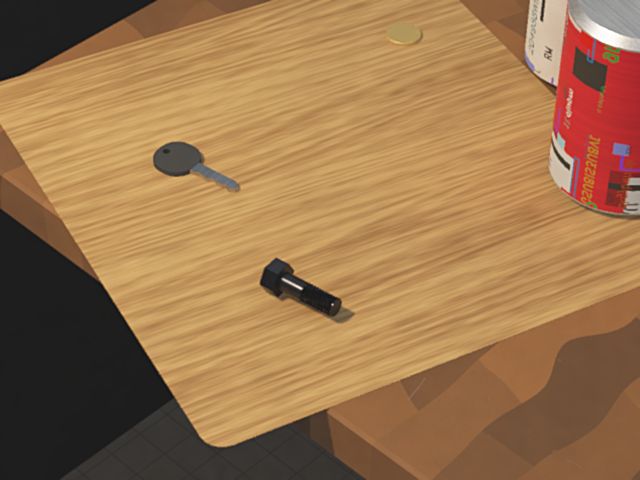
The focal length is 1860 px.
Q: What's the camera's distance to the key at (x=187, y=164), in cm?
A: about 96.3cm
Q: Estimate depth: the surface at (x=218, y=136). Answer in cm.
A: about 98.5cm
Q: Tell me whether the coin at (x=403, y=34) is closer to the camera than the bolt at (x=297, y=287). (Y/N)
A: N
